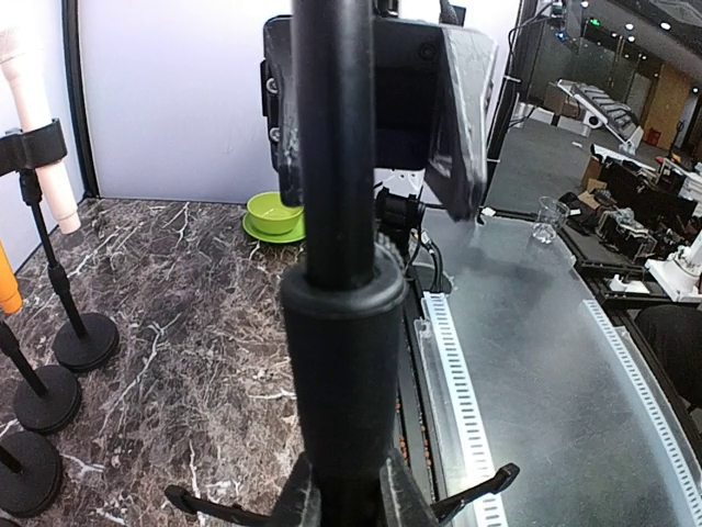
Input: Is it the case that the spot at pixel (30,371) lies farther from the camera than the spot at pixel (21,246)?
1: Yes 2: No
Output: 2: No
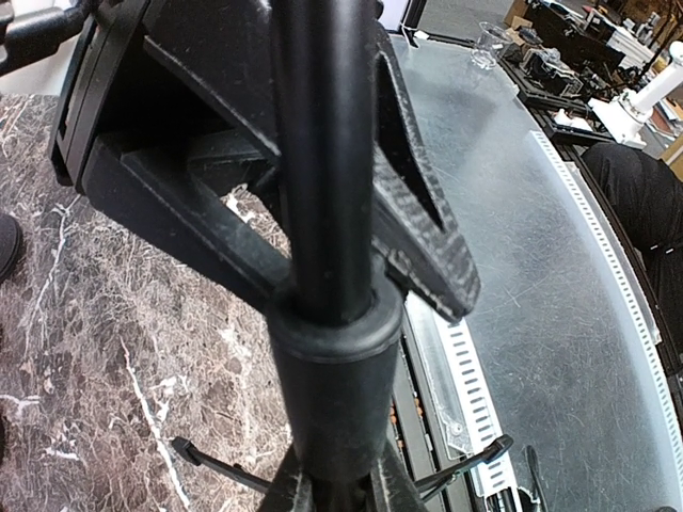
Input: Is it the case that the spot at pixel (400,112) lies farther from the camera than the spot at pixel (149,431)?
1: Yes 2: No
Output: 2: No
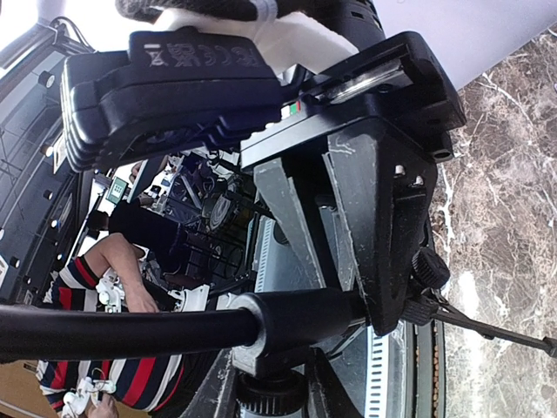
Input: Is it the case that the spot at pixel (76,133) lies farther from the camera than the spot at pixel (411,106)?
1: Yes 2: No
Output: 2: No
